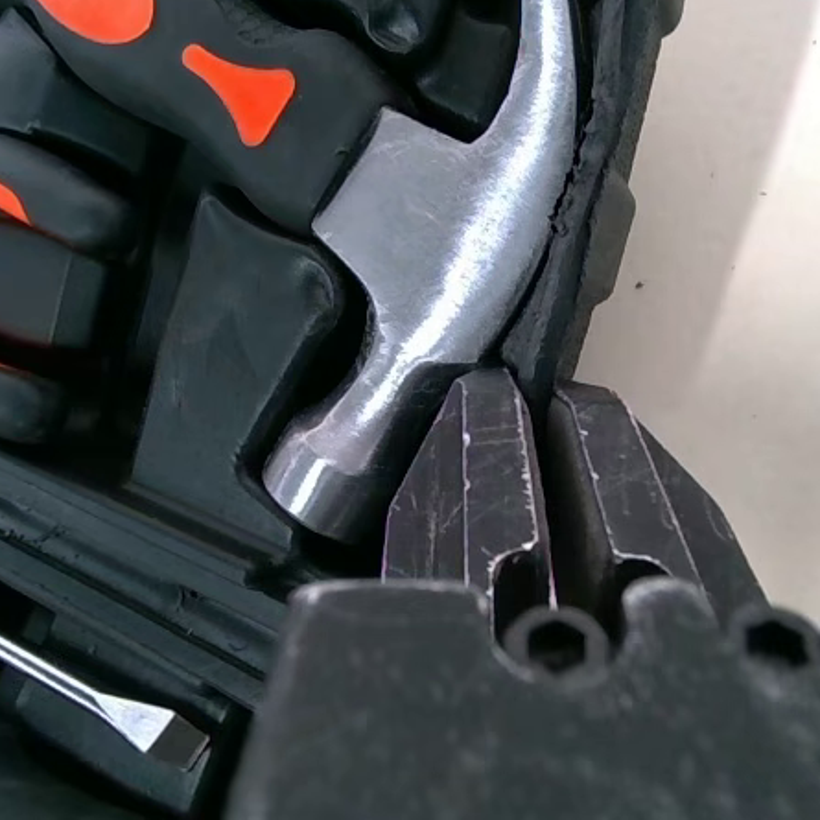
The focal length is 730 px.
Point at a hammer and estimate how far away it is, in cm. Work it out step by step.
Position in the image: (448, 210)
Endpoints: (272, 496), (568, 16)
Span in the image = sqrt((568 - 272)**2 + (496 - 16)**2) = 564 px
Real span ~ 7.3 cm
Depth = focal length * real span / span in the image = 730 * 7.3 / 564 = 9.4 cm
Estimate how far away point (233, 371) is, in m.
0.119
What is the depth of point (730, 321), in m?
0.133
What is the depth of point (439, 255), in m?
0.093
